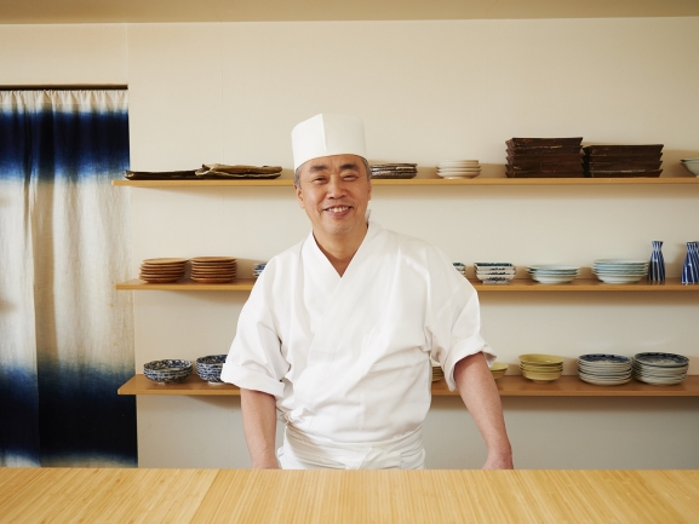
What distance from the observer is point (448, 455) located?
135 inches

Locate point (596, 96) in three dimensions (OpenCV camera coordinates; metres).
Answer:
(1.27, -0.85, 3.28)

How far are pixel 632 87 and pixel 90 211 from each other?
2.94 metres

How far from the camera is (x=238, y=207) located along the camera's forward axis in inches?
133

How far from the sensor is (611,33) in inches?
128

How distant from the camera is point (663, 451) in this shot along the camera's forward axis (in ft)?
11.1

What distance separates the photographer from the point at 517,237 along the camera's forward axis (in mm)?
3332

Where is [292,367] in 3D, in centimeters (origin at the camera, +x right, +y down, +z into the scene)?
(-17, 32, 194)

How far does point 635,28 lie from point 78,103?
2931 millimetres

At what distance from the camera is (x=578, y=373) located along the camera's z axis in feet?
10.9

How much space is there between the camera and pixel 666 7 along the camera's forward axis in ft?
10.1

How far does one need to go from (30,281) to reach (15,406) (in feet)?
2.29

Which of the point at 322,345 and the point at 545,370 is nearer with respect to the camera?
the point at 322,345

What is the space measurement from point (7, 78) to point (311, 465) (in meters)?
2.75

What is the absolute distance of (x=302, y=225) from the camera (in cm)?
337

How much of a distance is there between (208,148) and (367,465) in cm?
210

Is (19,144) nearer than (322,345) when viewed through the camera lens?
No

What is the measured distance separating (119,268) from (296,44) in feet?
5.02

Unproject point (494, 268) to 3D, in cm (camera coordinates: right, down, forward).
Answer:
(72, 3, 315)

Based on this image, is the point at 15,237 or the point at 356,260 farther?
the point at 15,237

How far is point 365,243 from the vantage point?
2004 mm
